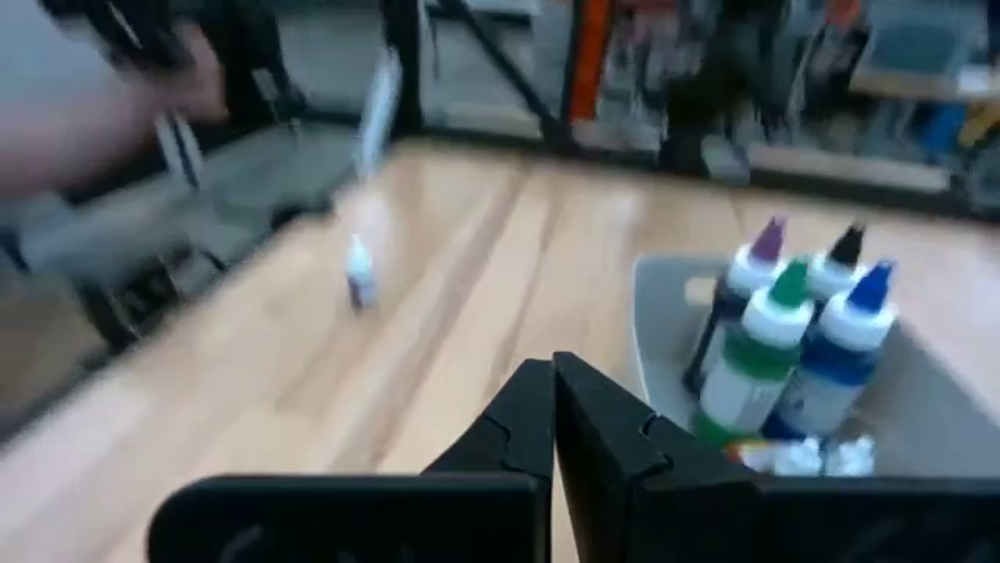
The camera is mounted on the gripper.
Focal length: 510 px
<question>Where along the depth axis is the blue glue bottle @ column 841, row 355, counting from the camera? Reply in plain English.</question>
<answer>Around 23.8 cm.</answer>
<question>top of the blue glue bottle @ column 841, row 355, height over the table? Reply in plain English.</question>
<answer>It reaches 11.4 cm.</answer>
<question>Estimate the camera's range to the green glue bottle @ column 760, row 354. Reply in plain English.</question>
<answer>Its depth is about 24.0 cm.</answer>
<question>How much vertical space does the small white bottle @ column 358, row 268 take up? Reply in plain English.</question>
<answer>I'd say 3.3 cm.</answer>
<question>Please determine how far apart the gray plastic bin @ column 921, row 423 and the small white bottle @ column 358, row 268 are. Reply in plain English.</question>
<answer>Somewhere around 34.6 cm.</answer>
